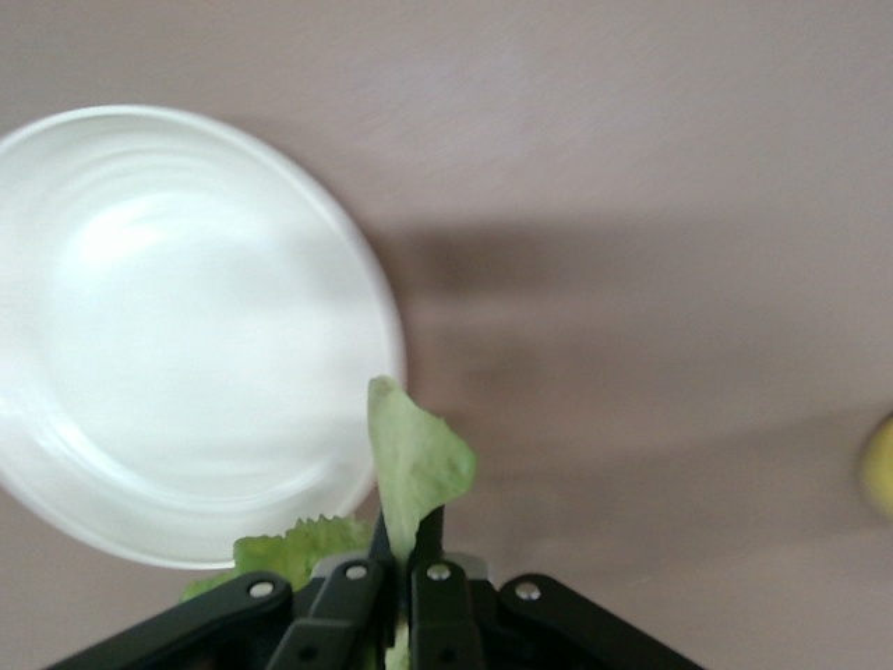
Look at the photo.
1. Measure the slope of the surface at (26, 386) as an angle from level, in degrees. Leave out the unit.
25
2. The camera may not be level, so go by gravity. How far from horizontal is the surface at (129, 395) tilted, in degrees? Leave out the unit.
2
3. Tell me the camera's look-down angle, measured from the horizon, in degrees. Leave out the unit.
74
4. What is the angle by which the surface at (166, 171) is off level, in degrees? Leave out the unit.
21
